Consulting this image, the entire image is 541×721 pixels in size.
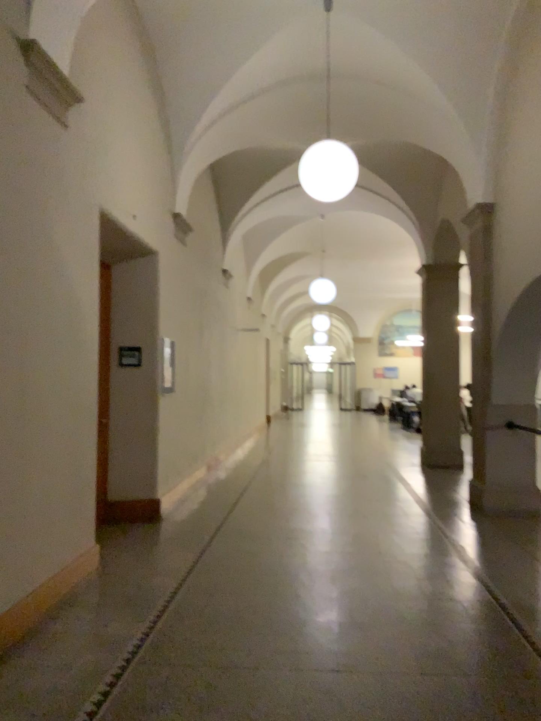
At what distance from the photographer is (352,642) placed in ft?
10.4

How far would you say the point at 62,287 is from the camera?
3.87 metres

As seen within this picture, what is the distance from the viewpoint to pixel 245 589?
3.92 m

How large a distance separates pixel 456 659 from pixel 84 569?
2.43 m

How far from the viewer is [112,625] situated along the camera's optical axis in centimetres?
337

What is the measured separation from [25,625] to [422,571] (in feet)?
8.58

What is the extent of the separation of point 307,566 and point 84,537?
1.59 metres

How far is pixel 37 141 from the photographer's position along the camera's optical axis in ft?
11.5

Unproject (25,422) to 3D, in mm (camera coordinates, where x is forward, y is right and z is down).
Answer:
(3389, -1367, 392)

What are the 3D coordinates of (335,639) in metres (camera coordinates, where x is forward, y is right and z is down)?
(3.21, 0.35, 1.52)

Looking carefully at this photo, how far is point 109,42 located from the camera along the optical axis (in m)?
4.95

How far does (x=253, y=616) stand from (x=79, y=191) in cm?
296

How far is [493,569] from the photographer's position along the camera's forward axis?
4348mm

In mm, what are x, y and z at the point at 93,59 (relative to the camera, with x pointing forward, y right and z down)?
(4535, -1323, -2202)

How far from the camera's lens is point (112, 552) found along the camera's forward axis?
15.4ft

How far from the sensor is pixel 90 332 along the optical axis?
4.43 m
